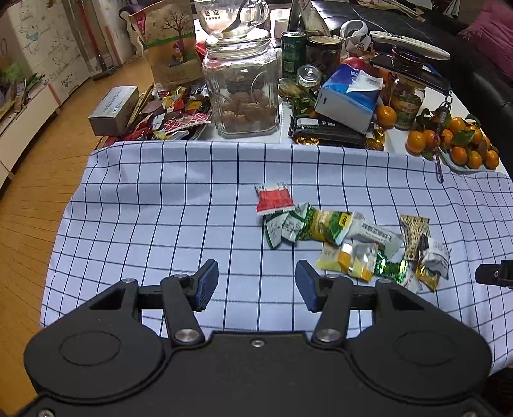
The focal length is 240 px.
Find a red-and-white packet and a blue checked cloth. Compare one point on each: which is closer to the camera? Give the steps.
Red-and-white packet: pixel (274, 199), depth: about 30.6 cm
Blue checked cloth: pixel (180, 199), depth: about 35.7 cm
Compare the depths: 30.6 < 35.7
Closer to the camera: red-and-white packet
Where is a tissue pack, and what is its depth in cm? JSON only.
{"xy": [349, 93], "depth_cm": 34.5}
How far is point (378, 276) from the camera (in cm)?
27.0
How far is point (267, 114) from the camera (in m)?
0.40
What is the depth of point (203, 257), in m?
0.31
